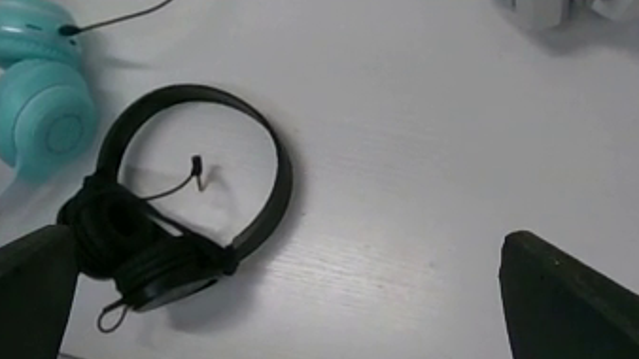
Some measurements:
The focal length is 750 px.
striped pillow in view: false
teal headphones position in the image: (23,97)
